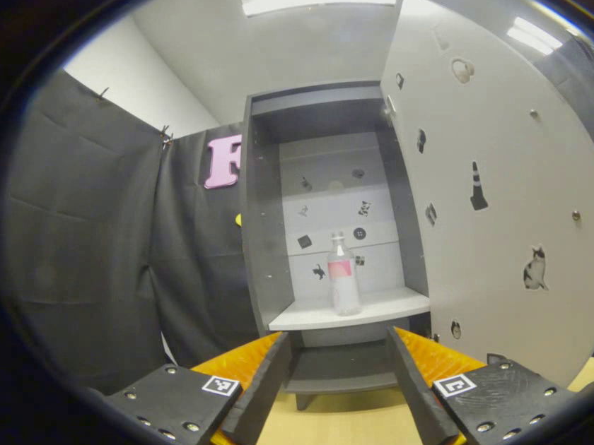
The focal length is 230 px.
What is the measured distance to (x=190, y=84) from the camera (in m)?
2.047

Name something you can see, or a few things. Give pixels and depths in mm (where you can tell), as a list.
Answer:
- clear bottle [344,275]
- light wooden table [346,429]
- grey cabinet [261,245]: 552 mm

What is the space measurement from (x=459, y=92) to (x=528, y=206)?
0.188m

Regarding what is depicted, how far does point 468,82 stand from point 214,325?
4.065 feet

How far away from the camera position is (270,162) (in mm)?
734

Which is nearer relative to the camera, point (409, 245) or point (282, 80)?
point (409, 245)

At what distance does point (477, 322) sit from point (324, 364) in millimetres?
509

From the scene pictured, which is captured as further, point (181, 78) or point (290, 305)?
point (181, 78)

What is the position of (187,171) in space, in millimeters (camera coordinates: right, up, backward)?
(-643, 325, -1176)

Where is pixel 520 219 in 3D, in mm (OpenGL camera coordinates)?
(214, 3, -139)

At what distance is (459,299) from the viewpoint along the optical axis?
0.272m

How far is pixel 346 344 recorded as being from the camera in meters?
0.671

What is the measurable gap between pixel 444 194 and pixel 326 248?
19.86 inches

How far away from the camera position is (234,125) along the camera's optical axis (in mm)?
1262

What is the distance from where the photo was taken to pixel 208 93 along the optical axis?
2.251 meters

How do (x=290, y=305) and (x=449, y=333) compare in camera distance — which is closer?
(x=449, y=333)

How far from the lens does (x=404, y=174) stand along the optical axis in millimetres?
532

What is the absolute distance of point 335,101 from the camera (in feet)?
1.788
